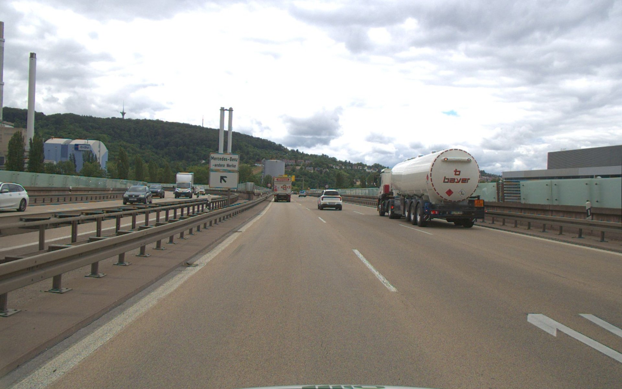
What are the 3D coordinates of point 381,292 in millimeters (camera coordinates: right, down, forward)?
(1015, 1501, 8184)

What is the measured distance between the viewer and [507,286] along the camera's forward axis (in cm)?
889

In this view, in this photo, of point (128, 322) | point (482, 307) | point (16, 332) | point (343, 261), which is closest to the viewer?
point (16, 332)

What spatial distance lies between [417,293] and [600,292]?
2968mm

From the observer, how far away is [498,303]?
7.45m

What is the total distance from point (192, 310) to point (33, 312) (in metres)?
1.81

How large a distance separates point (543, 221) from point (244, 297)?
53.1ft

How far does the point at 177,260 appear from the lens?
10896 mm

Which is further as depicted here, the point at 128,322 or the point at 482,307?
the point at 482,307

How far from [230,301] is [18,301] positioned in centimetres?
263

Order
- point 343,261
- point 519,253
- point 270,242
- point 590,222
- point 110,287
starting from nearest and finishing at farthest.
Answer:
point 110,287
point 343,261
point 519,253
point 270,242
point 590,222

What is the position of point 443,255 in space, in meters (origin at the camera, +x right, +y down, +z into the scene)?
(3.20, 1.53, 13.14)

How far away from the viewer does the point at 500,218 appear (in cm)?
2798

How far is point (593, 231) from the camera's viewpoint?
19.3 meters

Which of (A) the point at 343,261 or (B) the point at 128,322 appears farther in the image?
(A) the point at 343,261

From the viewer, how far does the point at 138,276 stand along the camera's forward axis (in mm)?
8732

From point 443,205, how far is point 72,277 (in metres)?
16.7

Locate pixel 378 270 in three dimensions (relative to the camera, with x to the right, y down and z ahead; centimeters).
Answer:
(124, 151, 1040)

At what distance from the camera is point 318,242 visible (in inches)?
627

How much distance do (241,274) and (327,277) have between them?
5.27 ft

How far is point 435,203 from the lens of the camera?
74.7 ft

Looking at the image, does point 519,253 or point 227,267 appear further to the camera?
point 519,253

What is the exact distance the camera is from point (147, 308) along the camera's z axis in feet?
22.3
